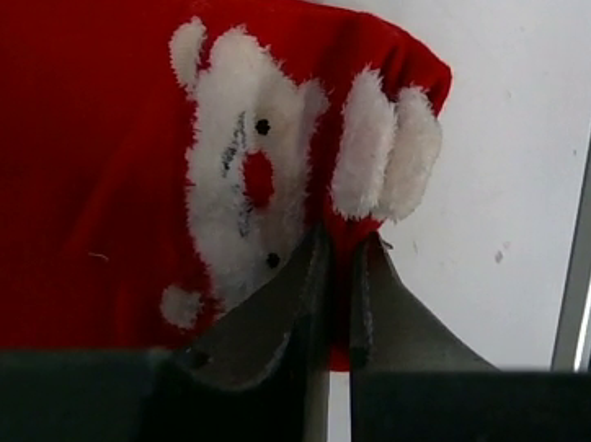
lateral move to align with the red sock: 0.043 m left
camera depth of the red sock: 0.114 m
